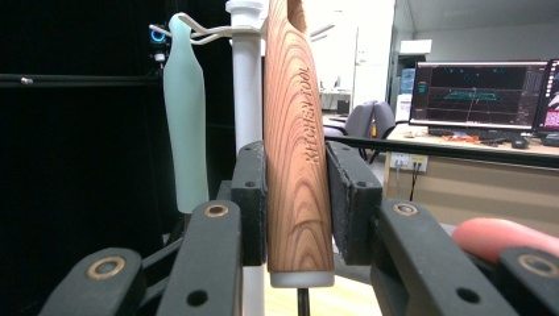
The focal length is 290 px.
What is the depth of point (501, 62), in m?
1.447
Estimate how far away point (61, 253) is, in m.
1.064
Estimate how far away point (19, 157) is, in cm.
91.1
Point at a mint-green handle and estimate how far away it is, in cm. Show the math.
Position in the image: (185, 111)
Edges: (181, 20), (189, 212)
Apparent span = sqrt((189 - 181)^2 + (212 - 20)^2) = 192 px
Real span: about 12.2 cm
Distance = focal length * real span / apparent span = 290 * 12.2 / 192 = 18.4 cm
